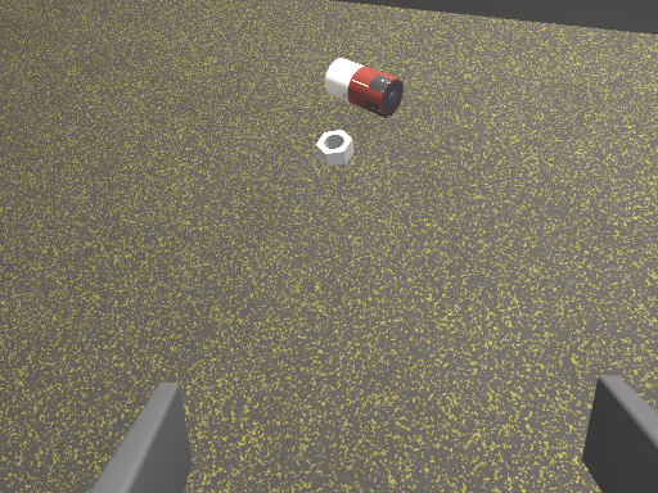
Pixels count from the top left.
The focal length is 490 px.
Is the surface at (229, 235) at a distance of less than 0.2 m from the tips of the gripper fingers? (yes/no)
No.
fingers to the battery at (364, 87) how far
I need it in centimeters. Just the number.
34.7
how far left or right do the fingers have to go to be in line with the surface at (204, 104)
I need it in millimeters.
left by 134
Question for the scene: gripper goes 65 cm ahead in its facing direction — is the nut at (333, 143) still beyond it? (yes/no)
No.
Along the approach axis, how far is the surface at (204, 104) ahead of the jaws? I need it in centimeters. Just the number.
41.0
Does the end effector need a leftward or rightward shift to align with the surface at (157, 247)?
left
